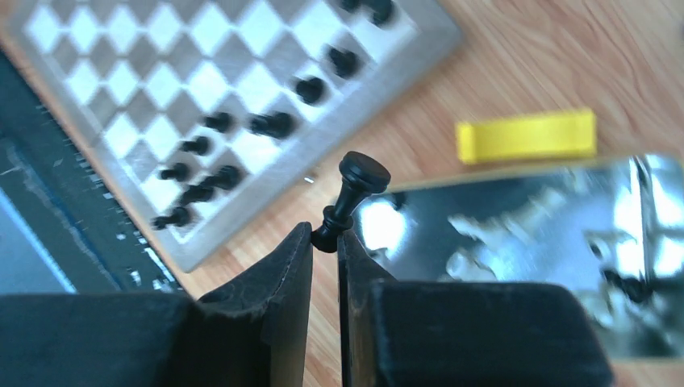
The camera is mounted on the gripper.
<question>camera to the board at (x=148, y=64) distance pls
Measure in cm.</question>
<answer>27.8 cm</answer>
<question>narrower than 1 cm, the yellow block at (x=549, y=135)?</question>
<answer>No</answer>
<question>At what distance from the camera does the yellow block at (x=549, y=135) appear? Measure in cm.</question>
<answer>21.4 cm</answer>
